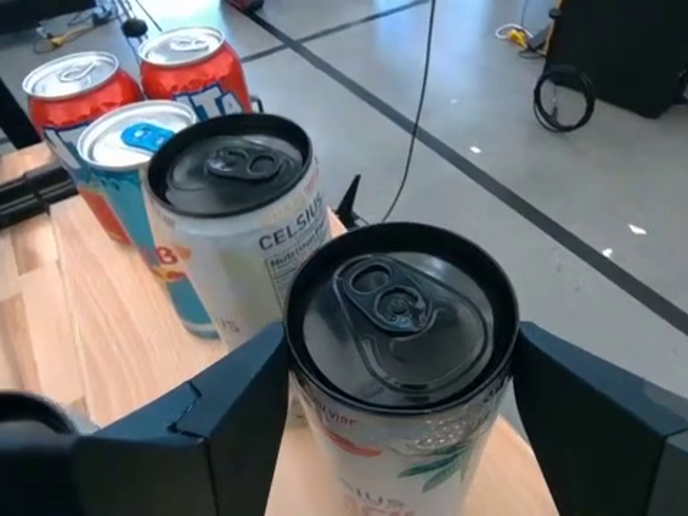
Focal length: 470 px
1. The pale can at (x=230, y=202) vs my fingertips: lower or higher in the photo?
higher
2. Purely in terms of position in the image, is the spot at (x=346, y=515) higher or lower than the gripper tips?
lower
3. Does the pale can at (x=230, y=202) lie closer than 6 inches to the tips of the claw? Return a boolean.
true
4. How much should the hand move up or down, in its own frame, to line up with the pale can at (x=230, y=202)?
up by 0.9 inches
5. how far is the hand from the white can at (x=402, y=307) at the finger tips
0.3 inches
